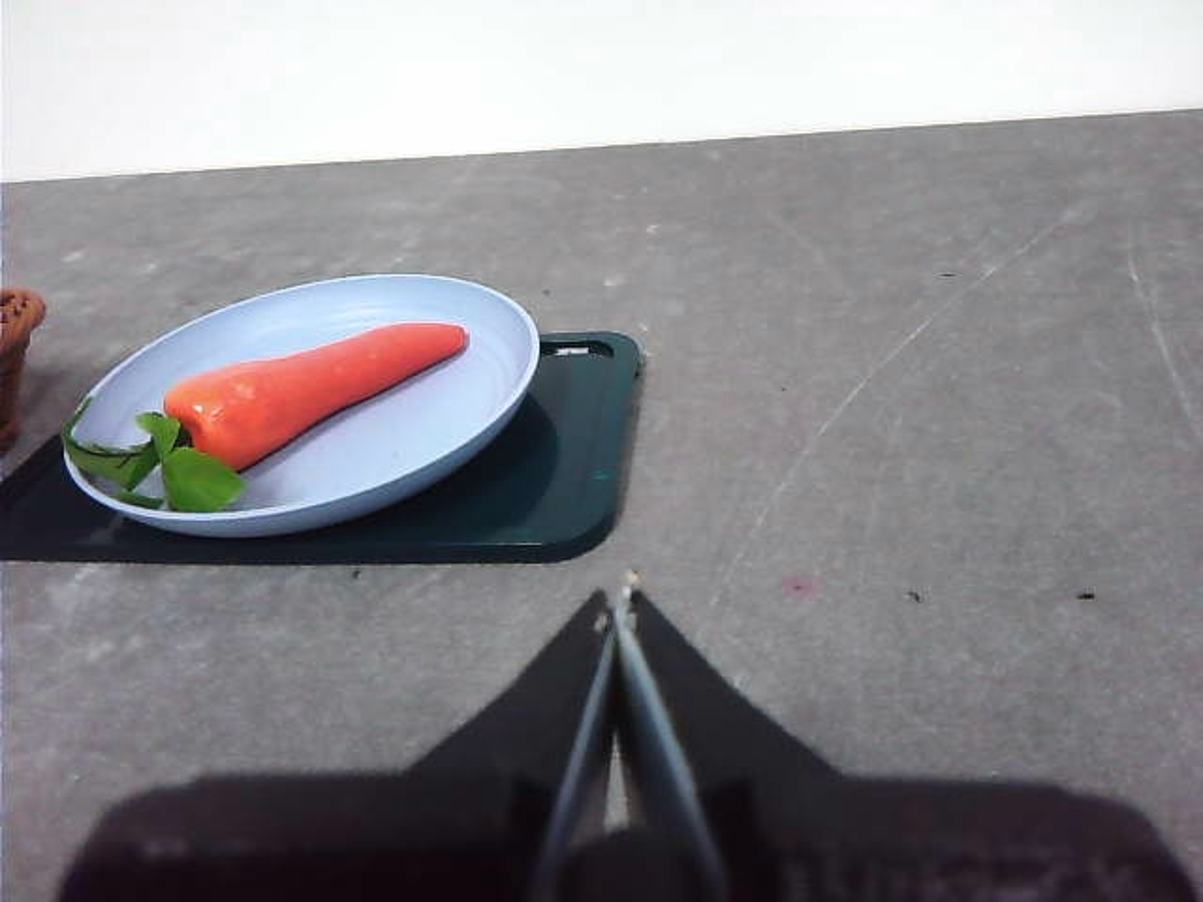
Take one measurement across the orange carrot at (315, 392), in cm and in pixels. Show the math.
Physical span ~ 13.1 cm
Endpoints: (188, 431), (458, 350)
Span in the image = sqrt((458 - 188)**2 + (431 - 350)**2) = 282 px
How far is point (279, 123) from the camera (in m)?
0.761
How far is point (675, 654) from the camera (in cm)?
10.5
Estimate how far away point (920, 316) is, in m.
0.431
